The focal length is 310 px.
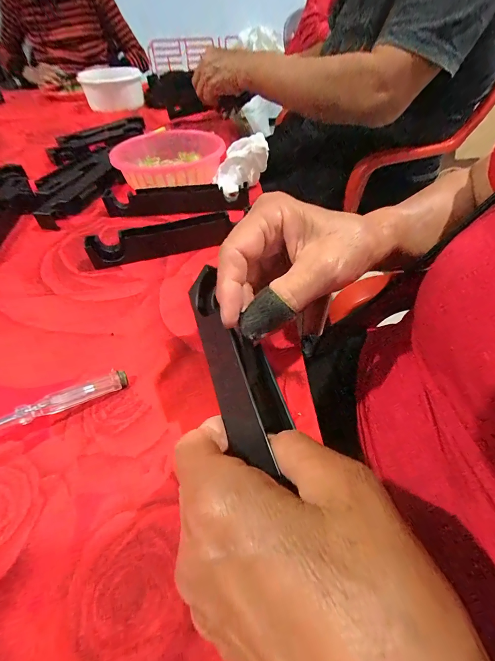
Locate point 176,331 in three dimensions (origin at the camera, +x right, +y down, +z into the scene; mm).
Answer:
(-64, 1, 279)

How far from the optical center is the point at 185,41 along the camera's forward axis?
1738mm

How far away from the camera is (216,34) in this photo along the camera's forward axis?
5.828ft

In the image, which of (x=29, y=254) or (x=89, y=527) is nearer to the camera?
(x=89, y=527)

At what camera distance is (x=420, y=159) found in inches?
23.89

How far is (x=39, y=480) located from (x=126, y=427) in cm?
5.8

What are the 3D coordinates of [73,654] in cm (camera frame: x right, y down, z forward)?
(-7.9, 14.7, 14.2)

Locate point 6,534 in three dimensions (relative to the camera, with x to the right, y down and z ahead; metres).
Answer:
(-0.136, 0.115, 0.176)

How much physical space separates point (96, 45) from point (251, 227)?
1.387 metres

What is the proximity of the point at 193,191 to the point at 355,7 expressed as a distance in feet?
1.537

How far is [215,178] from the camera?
1.556 feet

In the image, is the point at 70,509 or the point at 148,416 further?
the point at 148,416

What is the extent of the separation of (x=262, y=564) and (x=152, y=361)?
190 millimetres

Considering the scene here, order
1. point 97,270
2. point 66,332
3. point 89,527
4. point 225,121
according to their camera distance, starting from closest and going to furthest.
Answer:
point 89,527 < point 66,332 < point 97,270 < point 225,121

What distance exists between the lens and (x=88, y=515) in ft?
0.596

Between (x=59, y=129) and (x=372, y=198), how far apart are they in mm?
788

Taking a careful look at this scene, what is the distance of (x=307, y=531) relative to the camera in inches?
3.64

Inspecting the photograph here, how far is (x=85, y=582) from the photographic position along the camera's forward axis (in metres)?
0.161

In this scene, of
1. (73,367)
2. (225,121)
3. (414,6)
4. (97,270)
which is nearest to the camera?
(73,367)

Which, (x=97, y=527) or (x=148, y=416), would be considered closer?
(x=97, y=527)

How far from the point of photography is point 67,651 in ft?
0.468

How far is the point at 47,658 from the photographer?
5.55 inches

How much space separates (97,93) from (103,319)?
0.890 meters
